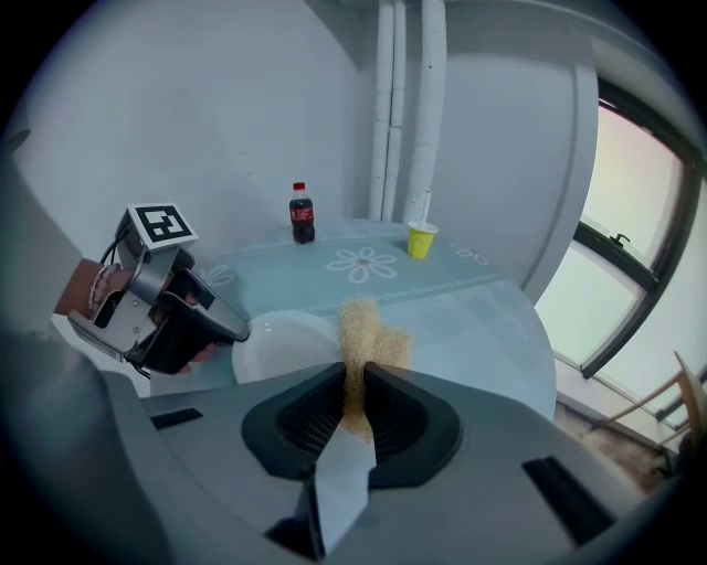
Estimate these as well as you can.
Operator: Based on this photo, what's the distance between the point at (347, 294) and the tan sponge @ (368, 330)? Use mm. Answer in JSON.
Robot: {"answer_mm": 164}
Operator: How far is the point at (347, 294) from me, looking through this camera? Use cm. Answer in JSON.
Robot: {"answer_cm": 28.2}
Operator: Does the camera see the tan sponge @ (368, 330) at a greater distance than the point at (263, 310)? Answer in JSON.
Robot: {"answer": false}
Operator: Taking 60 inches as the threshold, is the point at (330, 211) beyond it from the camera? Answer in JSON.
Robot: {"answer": false}
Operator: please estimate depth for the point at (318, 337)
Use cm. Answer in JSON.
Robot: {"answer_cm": 19.8}
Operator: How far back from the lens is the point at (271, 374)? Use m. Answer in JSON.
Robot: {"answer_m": 0.158}
